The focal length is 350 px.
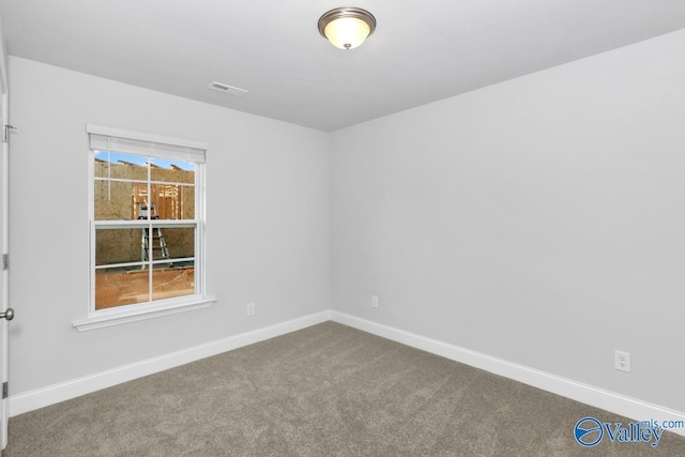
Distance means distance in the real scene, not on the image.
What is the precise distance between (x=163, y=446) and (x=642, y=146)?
11.4 ft

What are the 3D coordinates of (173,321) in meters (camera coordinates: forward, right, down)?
(3.11, -1.51, 0.83)

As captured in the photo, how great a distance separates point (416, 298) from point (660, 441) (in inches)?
75.6

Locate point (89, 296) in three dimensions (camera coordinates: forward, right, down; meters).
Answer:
(2.68, -1.95, 0.53)

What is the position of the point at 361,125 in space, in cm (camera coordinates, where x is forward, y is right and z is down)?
(398, 21, -118)

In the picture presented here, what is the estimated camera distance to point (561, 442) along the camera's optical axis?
6.68 feet

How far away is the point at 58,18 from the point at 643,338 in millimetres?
4010

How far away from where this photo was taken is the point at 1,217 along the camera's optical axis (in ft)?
6.13

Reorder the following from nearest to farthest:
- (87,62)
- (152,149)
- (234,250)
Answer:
(87,62), (152,149), (234,250)

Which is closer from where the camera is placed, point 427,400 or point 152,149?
point 427,400

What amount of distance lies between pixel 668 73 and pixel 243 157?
11.0 ft

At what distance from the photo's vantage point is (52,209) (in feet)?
8.20

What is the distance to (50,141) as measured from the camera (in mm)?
2484

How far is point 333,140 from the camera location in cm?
433

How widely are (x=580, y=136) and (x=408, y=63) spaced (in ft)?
4.34

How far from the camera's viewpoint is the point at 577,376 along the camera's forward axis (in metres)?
2.50

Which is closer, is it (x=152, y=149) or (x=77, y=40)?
(x=77, y=40)

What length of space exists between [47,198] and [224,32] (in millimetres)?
1743

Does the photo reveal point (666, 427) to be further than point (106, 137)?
No

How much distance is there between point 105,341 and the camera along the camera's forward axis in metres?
2.73

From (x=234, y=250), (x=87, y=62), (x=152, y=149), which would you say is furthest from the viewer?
(x=234, y=250)

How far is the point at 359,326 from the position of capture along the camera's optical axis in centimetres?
404

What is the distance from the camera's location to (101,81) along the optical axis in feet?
8.80
